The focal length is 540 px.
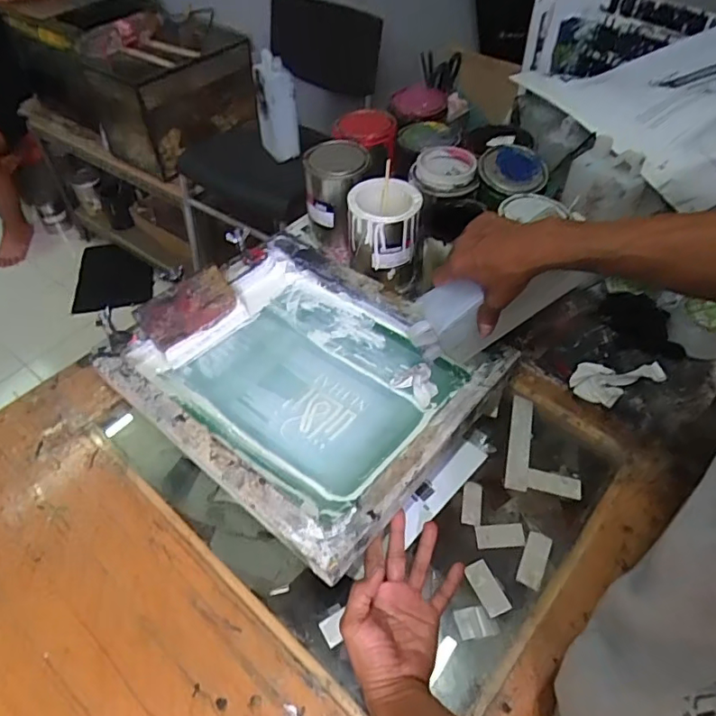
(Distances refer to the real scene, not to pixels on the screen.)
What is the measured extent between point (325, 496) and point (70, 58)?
173.9 cm

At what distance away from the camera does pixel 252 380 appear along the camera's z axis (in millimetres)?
729

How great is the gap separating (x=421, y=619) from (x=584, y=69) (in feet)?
3.046

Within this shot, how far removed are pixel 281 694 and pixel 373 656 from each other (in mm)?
104

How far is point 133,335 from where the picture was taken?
2.476 feet

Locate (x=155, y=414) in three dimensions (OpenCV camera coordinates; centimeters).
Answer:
(-24.7, 6.9, 65.9)

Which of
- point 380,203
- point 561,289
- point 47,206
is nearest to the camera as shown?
point 561,289

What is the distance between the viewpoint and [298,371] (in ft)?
2.410

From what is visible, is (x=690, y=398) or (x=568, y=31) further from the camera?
(x=568, y=31)

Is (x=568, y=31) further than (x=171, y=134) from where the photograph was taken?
No

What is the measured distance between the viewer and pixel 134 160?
5.400ft

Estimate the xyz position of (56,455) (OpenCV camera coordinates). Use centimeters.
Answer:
(-38.0, 12.3, 68.0)

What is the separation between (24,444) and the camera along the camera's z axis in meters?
0.693

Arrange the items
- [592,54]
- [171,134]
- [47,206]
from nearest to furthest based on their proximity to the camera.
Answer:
[592,54]
[171,134]
[47,206]

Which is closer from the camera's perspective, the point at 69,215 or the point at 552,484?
the point at 552,484

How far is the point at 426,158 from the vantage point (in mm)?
868

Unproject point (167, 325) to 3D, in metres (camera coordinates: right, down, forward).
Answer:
(-0.267, -0.046, 0.758)

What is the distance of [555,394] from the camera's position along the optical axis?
29.44 inches

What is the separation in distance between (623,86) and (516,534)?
28.15 inches

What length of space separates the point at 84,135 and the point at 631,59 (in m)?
1.701

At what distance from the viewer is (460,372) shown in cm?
71.8

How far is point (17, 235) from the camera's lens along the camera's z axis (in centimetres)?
224.1

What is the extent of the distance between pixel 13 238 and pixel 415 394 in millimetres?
2192
